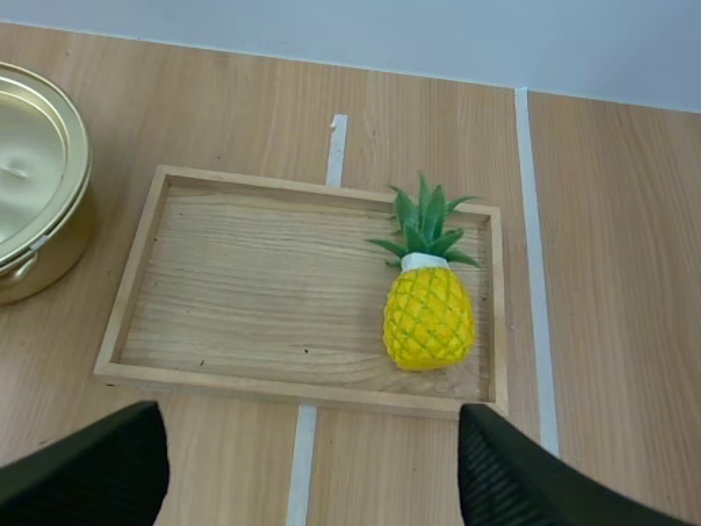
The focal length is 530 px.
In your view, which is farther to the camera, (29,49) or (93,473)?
(29,49)

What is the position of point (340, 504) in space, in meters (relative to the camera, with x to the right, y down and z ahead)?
(-0.006, 0.150, 0.321)

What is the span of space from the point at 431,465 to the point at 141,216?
0.855ft

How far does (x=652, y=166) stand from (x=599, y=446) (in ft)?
0.854

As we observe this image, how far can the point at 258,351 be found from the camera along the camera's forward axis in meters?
0.353

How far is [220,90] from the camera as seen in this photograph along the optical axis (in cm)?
46.5

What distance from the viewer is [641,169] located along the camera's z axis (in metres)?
0.459

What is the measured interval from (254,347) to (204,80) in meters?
0.251

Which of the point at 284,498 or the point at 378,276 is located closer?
the point at 284,498

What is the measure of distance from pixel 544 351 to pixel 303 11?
0.332 m

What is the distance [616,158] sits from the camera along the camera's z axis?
1.514 ft

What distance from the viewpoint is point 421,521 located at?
31.9 cm

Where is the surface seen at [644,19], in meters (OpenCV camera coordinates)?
(0.235, -0.194, 0.415)

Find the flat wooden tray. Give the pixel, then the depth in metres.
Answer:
(246, 294), 0.371 metres

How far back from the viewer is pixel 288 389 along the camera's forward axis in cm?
32.9

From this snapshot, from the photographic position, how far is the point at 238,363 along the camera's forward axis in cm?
34.8

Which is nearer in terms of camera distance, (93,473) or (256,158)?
(93,473)

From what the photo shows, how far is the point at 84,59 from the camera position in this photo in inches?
18.45

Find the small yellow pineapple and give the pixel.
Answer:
[428, 313]
